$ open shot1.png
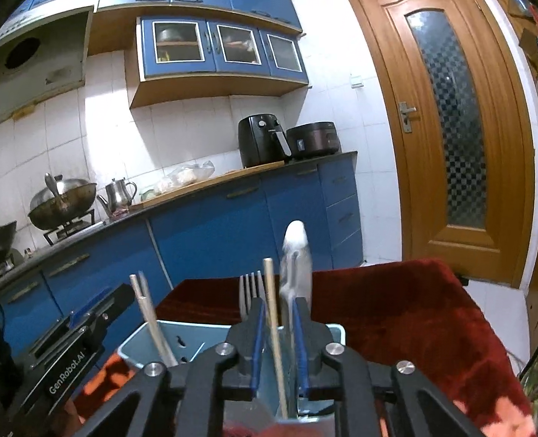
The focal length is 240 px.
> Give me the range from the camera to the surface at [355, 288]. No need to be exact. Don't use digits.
thirty-six centimetres
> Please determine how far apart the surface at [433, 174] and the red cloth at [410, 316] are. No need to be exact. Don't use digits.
one hundred sixteen centimetres
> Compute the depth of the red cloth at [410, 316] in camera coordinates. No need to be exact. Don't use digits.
twenty-five centimetres
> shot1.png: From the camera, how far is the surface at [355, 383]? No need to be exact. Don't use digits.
six centimetres
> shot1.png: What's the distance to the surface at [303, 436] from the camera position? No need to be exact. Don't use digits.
eleven centimetres
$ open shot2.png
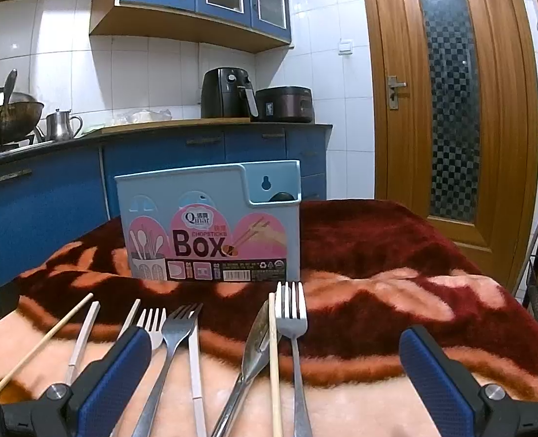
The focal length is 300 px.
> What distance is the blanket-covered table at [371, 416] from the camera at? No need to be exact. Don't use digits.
twelve centimetres
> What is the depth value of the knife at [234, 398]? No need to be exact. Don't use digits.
fourteen centimetres
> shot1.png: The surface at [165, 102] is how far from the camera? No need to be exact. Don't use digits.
one hundred eleven centimetres
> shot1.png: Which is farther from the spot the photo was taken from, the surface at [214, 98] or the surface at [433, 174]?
the surface at [214, 98]
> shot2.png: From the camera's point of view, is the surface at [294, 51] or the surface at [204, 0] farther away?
the surface at [294, 51]
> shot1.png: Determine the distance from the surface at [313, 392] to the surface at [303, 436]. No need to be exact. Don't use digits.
eleven centimetres
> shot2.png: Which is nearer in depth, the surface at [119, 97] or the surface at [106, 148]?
the surface at [106, 148]
